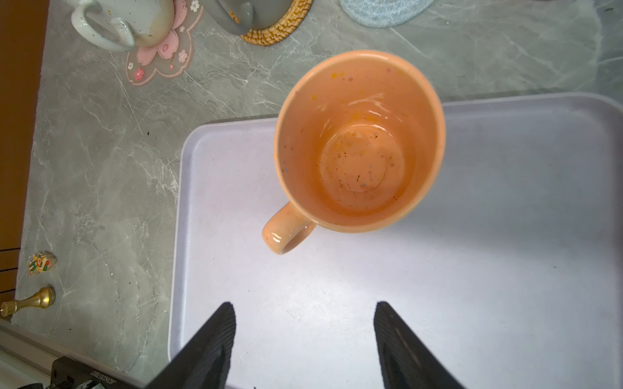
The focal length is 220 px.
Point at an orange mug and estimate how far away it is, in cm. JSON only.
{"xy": [360, 131], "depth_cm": 19.8}
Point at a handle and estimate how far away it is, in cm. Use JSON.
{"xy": [288, 227], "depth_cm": 13.2}
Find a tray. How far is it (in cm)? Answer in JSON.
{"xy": [496, 269], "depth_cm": 16.7}
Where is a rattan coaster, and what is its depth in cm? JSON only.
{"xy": [267, 37], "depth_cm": 24.3}
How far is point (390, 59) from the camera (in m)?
0.111
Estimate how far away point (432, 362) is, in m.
0.062
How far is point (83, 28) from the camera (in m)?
0.215
